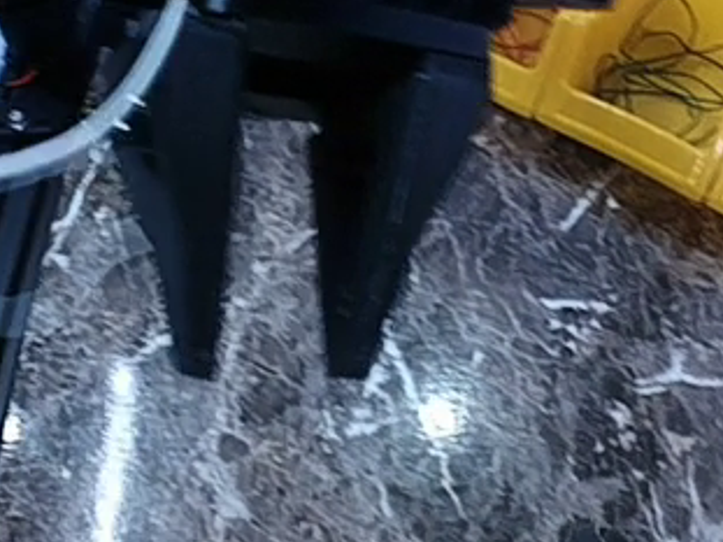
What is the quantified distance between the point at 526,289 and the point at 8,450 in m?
0.30

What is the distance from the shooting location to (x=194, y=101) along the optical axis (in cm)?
15.6

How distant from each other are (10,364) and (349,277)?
31.7cm

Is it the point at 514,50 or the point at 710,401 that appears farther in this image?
the point at 514,50

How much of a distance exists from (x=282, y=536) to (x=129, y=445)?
0.311ft

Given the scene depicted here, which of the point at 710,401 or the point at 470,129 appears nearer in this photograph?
the point at 470,129

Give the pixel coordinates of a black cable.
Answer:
[663, 73]

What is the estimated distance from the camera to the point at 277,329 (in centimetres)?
44.0

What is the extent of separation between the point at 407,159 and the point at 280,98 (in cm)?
5.3

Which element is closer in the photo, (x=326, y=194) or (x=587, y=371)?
(x=326, y=194)

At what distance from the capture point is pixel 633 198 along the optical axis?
0.48 metres

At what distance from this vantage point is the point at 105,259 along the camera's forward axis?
0.47 meters

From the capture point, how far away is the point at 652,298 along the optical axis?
0.44 meters

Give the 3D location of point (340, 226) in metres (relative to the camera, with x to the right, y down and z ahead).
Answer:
(-0.005, -0.011, 0.203)

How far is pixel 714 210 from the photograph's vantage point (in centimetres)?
47.6

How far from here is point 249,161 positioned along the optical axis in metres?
0.52

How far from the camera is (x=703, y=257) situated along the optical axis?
45.6cm

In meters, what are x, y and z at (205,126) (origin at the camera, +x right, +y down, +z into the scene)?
(-0.032, -0.029, 0.159)
